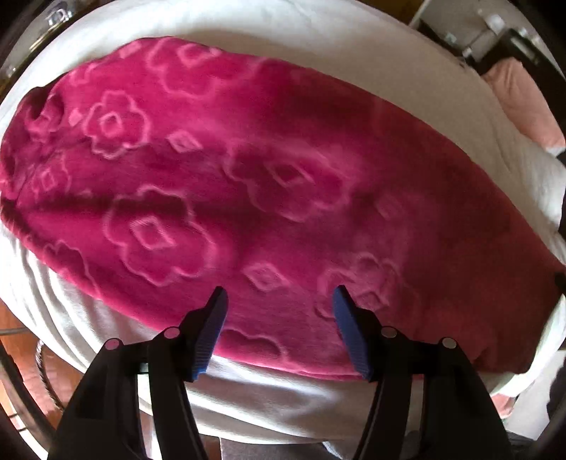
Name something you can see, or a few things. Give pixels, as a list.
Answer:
- white bed cover (318,46)
- magenta fleece pants (268,197)

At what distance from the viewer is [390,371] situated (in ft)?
0.180

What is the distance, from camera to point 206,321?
88mm

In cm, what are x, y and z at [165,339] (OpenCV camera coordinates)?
(-4.5, 4.0, 6.9)

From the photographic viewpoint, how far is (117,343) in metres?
0.063

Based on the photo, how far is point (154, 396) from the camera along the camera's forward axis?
0.131ft

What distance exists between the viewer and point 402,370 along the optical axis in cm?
5.4

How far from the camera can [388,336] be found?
0.074 meters

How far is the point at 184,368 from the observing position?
60mm

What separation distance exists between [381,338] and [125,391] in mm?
98

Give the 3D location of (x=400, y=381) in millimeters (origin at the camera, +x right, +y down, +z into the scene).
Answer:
(36, 45, 48)

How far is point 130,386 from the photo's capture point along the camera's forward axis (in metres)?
0.050

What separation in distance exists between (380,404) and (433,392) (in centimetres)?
2.7
